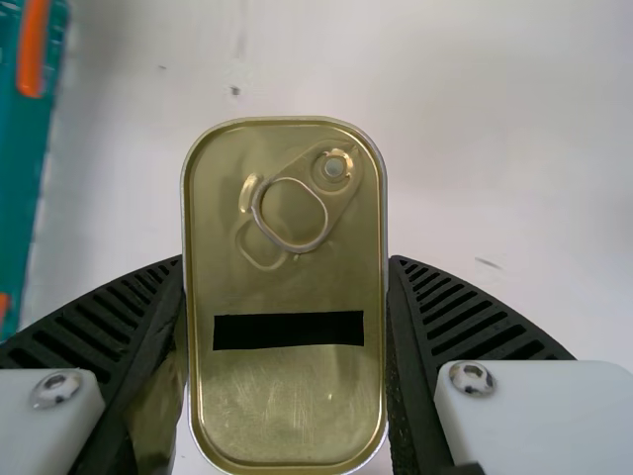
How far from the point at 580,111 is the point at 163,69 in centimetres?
35.4

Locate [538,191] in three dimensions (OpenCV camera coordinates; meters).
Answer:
(0.195, -0.035, 0.336)

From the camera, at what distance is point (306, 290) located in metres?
0.110

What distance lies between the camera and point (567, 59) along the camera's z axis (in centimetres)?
33.5

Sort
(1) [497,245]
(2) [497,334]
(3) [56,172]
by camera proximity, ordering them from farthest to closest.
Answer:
(1) [497,245], (3) [56,172], (2) [497,334]

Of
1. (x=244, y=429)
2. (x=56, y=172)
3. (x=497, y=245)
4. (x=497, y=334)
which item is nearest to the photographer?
(x=497, y=334)

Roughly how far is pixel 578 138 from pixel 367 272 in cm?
33.0

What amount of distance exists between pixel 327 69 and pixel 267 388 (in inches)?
10.49

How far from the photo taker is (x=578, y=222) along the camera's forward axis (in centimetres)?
34.2

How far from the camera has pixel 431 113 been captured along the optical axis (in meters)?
0.322

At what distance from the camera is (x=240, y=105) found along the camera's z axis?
0.302 m

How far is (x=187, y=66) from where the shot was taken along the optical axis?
296mm

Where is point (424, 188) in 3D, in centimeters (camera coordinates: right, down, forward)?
(9.1, -3.6, 32.3)

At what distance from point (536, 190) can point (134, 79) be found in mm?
345

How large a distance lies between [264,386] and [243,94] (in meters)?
0.249

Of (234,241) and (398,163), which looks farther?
(398,163)

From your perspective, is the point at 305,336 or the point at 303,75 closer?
the point at 305,336

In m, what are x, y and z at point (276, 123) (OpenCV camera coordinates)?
(-0.012, -0.031, 0.111)

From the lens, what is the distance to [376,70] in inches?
12.37

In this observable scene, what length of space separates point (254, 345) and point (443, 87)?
29.0cm

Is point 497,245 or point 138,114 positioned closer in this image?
point 138,114

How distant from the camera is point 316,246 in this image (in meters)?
0.110

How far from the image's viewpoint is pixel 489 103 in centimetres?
32.8
